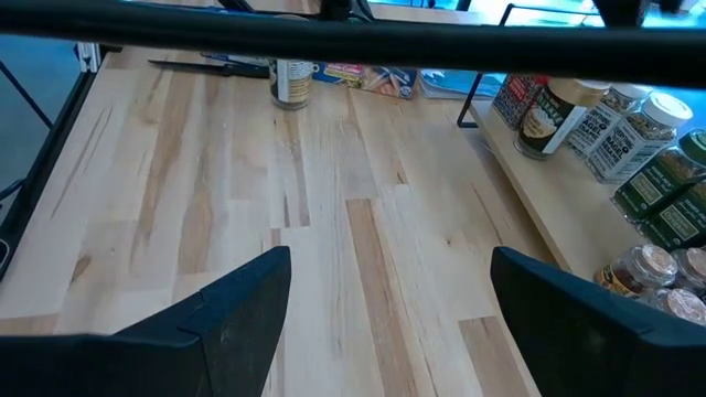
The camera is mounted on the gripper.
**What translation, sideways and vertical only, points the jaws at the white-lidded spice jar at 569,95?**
22.3 cm right and 2.7 cm up

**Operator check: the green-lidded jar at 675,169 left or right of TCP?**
right

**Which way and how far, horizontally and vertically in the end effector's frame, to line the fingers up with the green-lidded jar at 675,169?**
31.4 cm right and 4.1 cm down

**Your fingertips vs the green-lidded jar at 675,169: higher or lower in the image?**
lower

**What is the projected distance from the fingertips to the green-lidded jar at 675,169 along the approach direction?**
25.7 cm

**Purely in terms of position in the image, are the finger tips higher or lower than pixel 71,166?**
lower

